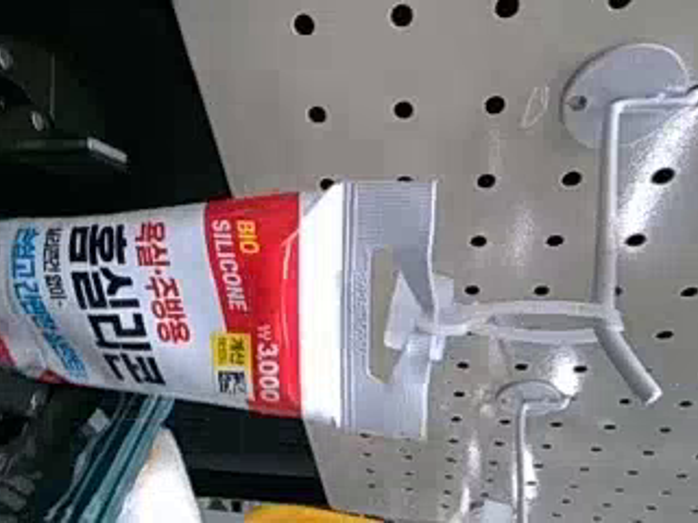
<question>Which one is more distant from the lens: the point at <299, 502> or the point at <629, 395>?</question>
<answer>the point at <299, 502></answer>
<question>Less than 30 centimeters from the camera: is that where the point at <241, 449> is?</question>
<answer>no</answer>
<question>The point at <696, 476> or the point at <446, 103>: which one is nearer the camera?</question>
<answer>the point at <446, 103></answer>
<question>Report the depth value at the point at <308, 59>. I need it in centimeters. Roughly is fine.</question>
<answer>15 centimeters</answer>
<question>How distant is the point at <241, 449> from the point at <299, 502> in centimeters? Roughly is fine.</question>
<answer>8 centimeters</answer>
